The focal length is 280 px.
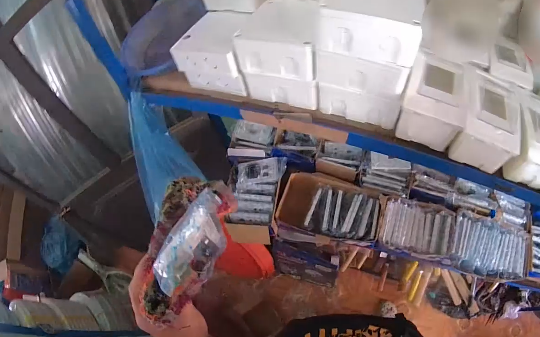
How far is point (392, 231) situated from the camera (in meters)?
0.709

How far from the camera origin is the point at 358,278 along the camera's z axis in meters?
1.364

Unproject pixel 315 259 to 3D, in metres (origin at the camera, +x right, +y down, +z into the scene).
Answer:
(0.188, 0.390, 1.168)

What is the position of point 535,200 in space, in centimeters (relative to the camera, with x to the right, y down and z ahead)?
(36.2, 3.2, 26.4)

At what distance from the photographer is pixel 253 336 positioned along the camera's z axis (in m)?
1.275

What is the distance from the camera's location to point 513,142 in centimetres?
22.4

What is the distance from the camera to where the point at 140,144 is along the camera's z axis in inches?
20.65

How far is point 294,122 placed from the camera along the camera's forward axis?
0.355m

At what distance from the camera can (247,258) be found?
115.4cm

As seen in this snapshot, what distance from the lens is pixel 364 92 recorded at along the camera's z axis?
29.5cm

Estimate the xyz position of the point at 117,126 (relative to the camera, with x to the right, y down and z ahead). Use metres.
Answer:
(-0.653, -0.190, 1.065)

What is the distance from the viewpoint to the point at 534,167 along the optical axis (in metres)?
0.226
